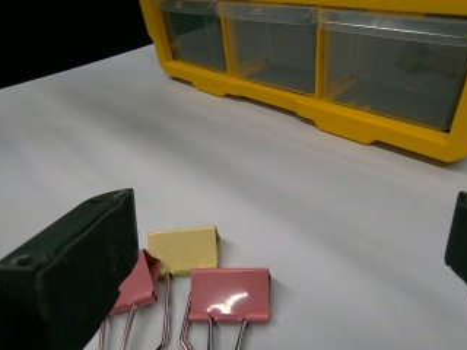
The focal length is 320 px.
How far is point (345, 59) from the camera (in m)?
0.266
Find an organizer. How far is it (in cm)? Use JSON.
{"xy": [391, 69], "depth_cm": 24.6}
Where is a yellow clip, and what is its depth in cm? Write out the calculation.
Position in the image: (186, 248)
Endpoints: (153, 254), (218, 248)
Size in the image = √((218 - 153)² + (254 - 248)²) = 65 px
Actual size ≈ 3.9 cm
Distance = focal length × actual size / size in the image = 320 × 3.9 / 65 = 19.2 cm
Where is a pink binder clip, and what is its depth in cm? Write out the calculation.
Position in the image: (231, 290)
Endpoints: (187, 309), (269, 309)
Size in the image = 269 - 187 = 82 px
Actual size ≈ 4.2 cm
Distance = focal length × actual size / size in the image = 320 × 4.2 / 82 = 16.4 cm
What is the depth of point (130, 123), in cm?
35.5
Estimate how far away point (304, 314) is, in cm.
16.3
